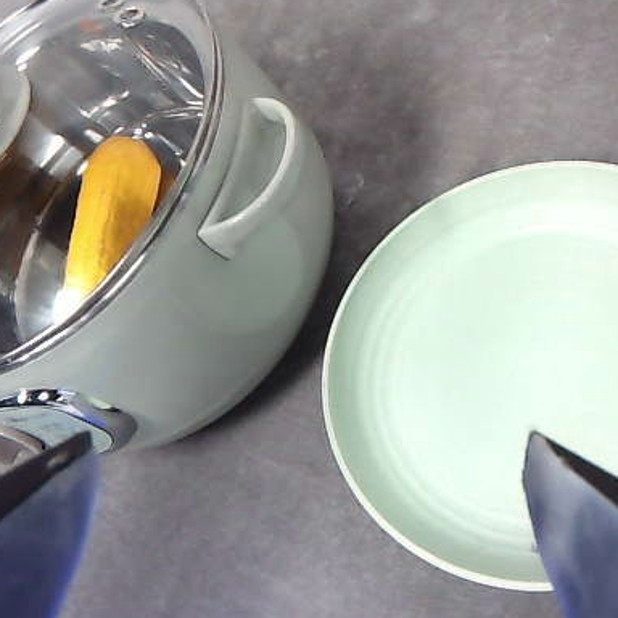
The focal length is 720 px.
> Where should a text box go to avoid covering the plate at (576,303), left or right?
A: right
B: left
B
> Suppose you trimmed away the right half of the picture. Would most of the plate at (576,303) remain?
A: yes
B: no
B
